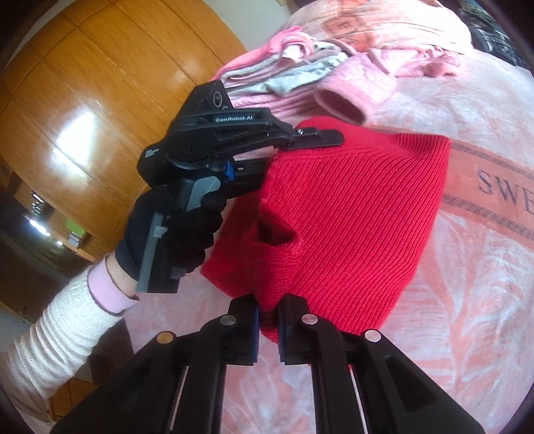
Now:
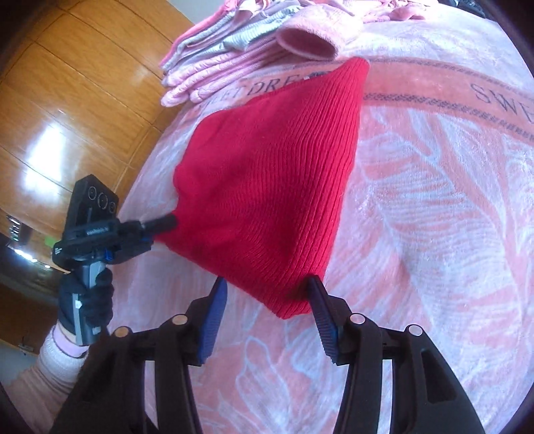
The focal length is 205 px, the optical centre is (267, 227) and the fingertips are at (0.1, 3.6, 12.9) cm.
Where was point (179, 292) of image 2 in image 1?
[204, 314]
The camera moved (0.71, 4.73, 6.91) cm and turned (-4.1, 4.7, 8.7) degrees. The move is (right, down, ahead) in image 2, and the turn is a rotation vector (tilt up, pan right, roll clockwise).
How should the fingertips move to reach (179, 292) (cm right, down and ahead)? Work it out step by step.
In image 1: (204, 314)
Lens distortion: too large to triangulate
Depth ≈ 22.1 cm
Right of the camera ≈ -10.6 cm
Down from the camera ≈ 7.8 cm
From the fingertips = (right, down, depth) − fingertips = (-10.6, 7.8, 22.1) − (0.1, 3.6, 12.9) = (-10.7, 4.2, 9.2) cm
Between the fingers? no
